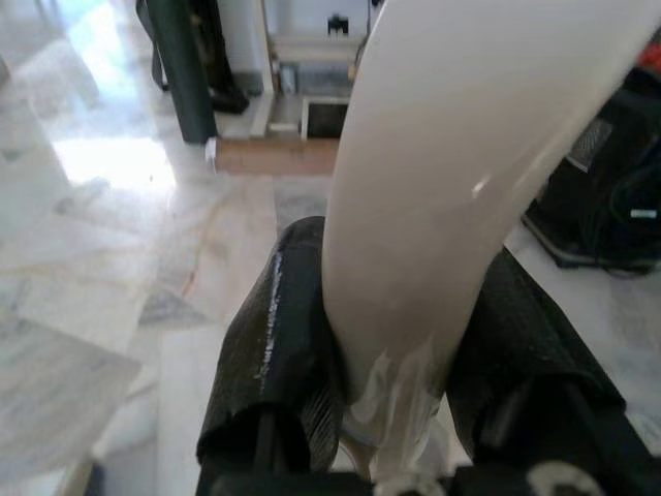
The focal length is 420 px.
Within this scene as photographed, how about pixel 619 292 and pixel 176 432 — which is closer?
pixel 176 432

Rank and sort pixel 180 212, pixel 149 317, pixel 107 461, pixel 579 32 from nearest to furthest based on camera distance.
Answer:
pixel 579 32 < pixel 107 461 < pixel 149 317 < pixel 180 212

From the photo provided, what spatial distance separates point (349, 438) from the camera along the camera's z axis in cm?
7.9

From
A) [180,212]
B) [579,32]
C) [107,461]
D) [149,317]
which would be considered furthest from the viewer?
[180,212]

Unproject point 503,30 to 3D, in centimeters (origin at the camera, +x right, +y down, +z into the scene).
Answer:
(2.7, -3.3, 6.6)

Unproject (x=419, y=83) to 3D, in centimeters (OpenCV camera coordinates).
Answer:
(1.6, -3.0, 7.9)

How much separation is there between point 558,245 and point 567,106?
3.510ft

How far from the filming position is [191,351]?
0.894 meters

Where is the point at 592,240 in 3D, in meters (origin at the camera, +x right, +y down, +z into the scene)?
(0.594, -0.005, 0.958)

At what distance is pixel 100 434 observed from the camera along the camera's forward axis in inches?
30.94

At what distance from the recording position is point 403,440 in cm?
8.1

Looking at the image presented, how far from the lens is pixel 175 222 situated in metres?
1.178

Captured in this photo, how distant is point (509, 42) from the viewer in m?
0.067

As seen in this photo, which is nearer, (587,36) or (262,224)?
(587,36)

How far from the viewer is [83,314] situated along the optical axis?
96.2 cm

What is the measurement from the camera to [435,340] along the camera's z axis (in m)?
0.064

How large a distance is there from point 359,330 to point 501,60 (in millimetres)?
49

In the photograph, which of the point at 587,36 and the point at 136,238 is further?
the point at 136,238

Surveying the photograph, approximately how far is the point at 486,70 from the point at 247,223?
113.4 centimetres

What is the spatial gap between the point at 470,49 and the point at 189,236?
3.763 feet

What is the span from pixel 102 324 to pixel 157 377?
20.2cm

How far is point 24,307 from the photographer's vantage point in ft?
3.204

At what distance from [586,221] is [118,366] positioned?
3.524 ft
